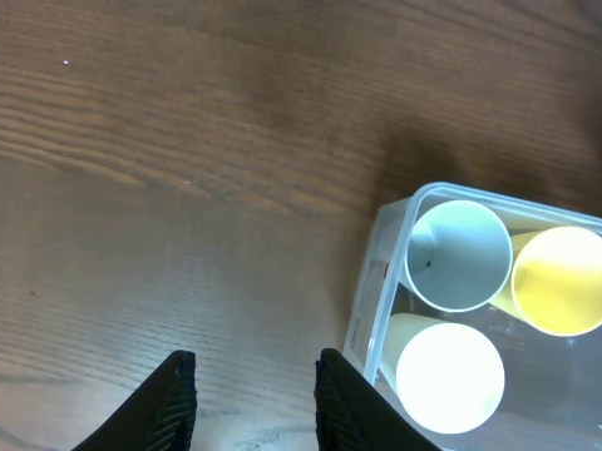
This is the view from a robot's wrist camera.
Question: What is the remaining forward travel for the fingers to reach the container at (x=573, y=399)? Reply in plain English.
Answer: The approach depth from the fingertips to the container at (x=573, y=399) is about 0.198 metres.

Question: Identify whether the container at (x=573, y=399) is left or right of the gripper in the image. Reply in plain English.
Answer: The container at (x=573, y=399) lies to the gripper's right.

